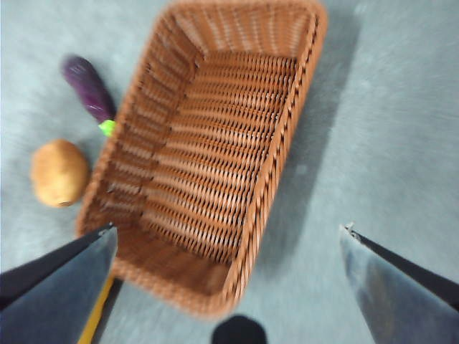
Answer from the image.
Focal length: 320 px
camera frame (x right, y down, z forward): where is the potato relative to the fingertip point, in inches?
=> (-7.8, -0.9, 9.3)
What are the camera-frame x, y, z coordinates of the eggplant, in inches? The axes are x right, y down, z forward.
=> (-7.9, -4.9, 16.6)
